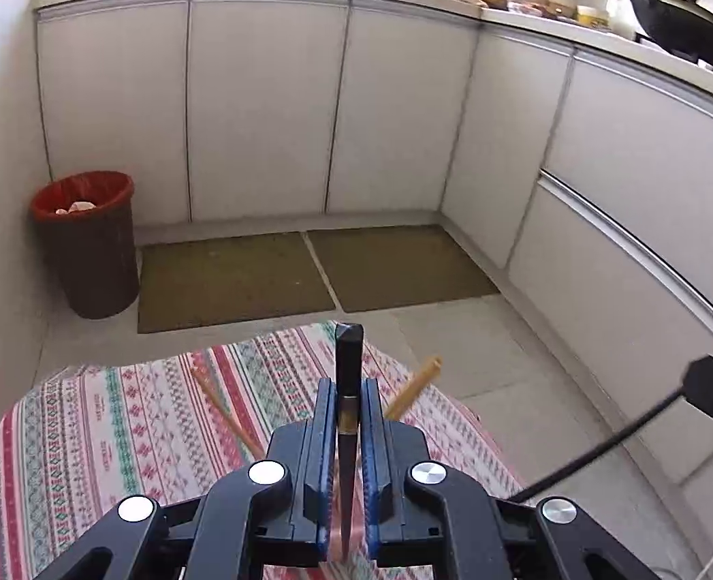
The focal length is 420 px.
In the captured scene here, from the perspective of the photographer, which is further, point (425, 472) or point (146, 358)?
point (146, 358)

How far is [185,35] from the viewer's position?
2.658ft

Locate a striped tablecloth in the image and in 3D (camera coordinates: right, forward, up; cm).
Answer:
(132,423), at (-26.3, 42.6, -15.7)

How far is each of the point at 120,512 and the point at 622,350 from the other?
3.064 ft

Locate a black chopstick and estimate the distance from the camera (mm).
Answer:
[349, 360], 113 mm

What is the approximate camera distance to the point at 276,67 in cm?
94.2

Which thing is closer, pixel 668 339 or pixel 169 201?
pixel 668 339

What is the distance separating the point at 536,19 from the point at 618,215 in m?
0.514

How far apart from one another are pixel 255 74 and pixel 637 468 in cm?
131.8

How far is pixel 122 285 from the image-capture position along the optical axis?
0.909 m

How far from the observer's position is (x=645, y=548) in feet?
1.894

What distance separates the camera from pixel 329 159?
45.79 inches

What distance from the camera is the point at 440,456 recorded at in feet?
1.514

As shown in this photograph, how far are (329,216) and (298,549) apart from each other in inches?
49.68

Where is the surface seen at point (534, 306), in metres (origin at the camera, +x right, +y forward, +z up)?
(0.479, 1.064, -0.044)

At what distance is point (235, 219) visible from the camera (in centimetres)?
118.9

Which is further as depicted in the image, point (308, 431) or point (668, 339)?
point (668, 339)

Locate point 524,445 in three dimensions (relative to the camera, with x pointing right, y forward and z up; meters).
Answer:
(0.350, 0.786, -0.323)

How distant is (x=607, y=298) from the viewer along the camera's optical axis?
79.5 cm
